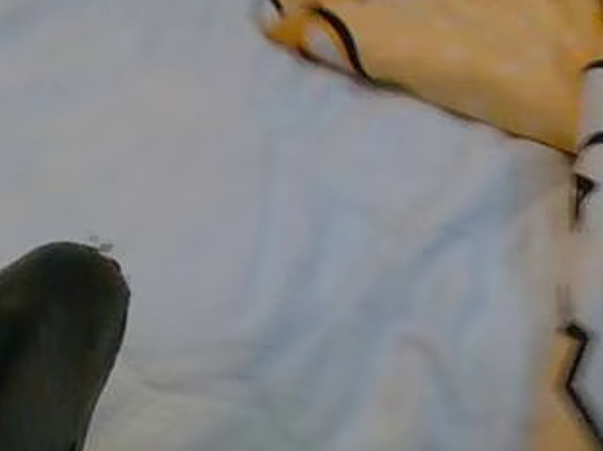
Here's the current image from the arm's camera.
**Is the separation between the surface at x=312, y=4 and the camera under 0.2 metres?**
No.

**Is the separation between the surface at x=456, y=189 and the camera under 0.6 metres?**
Yes.

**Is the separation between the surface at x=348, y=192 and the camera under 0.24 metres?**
No.

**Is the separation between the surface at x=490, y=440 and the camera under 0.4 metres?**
Yes.

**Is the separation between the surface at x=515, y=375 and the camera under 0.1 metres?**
No.

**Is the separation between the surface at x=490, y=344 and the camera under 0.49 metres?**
Yes.

